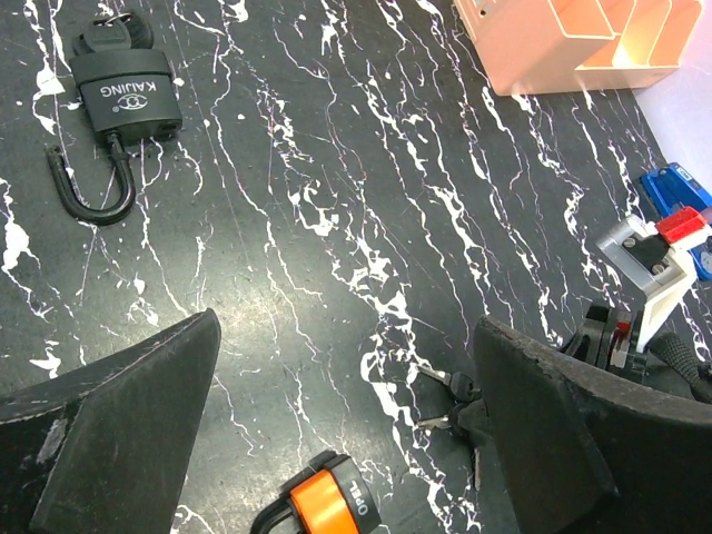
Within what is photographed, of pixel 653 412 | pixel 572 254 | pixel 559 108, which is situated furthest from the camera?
pixel 559 108

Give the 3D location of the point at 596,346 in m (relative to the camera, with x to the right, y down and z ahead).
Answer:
(0.137, 0.042, 0.238)

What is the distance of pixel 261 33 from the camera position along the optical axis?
0.356 meters

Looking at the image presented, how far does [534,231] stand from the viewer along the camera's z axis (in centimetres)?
42.9

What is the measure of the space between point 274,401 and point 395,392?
90 mm

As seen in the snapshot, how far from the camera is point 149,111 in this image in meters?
0.270

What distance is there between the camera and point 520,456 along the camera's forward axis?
0.107 meters

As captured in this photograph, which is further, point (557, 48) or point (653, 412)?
point (557, 48)

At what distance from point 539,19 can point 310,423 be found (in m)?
0.409

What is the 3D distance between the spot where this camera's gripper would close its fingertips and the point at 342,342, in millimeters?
164

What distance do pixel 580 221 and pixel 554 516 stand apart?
0.440m

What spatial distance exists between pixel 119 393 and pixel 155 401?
1.7 centimetres

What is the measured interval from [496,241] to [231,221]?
0.240 m

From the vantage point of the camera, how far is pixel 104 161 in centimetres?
27.5

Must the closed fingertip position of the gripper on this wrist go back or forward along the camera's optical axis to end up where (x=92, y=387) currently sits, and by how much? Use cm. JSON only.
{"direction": "back", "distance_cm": 6.7}

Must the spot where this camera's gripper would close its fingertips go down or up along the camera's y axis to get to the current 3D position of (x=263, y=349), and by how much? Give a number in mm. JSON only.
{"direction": "down", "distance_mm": 33}

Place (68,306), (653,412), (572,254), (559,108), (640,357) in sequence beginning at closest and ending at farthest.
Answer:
(653,412) → (640,357) → (68,306) → (572,254) → (559,108)

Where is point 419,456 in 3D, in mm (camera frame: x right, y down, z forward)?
(52, 134, 311)

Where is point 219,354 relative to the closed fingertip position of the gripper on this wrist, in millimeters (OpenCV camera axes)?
(-78, 34, 123)

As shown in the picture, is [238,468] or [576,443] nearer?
[576,443]

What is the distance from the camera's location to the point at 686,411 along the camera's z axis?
6.9 centimetres

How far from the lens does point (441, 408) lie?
0.329 meters

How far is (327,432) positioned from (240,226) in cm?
15.1

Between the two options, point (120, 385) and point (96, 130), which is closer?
point (120, 385)

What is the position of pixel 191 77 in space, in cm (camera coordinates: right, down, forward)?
(-11.5, -14.1, 31.8)

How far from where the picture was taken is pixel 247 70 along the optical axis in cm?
34.0

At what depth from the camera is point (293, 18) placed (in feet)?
1.229
